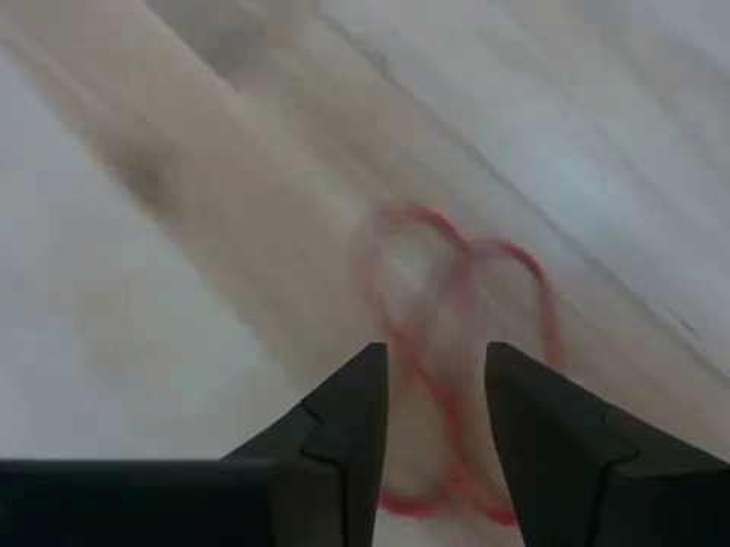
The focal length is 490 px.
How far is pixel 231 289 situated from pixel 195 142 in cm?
4.6

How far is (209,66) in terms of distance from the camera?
0.151 metres

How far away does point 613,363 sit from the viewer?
118 mm

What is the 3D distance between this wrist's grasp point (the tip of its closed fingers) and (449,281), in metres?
0.028

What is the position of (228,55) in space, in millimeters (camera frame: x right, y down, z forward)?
(-40, -65, 149)

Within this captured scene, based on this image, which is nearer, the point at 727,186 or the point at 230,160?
the point at 727,186

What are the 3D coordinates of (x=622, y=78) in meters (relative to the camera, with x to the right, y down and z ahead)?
(0.067, -0.050, 0.123)

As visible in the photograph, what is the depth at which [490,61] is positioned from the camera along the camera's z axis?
0.431 ft

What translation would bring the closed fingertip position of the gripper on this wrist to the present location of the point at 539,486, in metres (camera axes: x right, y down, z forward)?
(0.011, 0.014, -0.033)

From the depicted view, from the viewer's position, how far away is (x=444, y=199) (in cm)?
13.1

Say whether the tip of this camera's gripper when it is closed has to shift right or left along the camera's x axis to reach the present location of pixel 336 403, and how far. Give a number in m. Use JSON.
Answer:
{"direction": "left", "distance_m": 0.021}

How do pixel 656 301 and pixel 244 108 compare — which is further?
pixel 244 108

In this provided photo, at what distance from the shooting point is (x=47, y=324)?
156 mm

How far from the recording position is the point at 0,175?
6.48 inches

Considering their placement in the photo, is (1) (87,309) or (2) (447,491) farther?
(1) (87,309)

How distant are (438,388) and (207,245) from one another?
77 millimetres

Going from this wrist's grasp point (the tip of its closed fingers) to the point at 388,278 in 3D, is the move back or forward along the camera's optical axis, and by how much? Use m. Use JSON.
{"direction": "forward", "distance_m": 0.025}

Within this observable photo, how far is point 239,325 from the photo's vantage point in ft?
0.464

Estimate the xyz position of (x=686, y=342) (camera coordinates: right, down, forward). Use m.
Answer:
(0.078, 0.017, 0.115)

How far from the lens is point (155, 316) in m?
0.148

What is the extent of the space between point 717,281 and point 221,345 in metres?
0.131

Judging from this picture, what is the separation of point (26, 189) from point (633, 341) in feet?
0.606

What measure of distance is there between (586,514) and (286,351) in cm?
9.2

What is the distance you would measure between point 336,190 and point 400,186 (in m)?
0.018

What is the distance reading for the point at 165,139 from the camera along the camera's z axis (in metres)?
0.152
